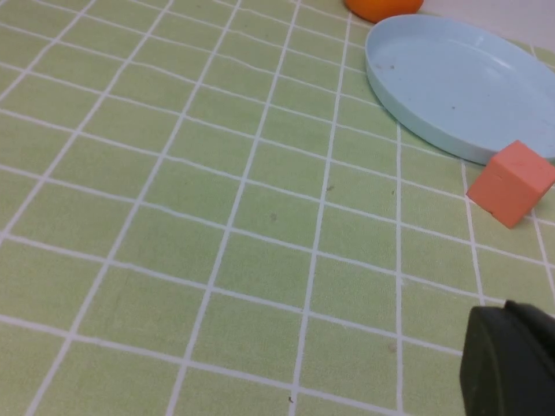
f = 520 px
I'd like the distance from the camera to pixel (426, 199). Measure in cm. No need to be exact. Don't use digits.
Thirty-two centimetres

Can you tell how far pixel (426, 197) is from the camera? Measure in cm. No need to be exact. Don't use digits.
Thirty-two centimetres

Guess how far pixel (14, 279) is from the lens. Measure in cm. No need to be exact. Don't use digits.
Twenty-two centimetres

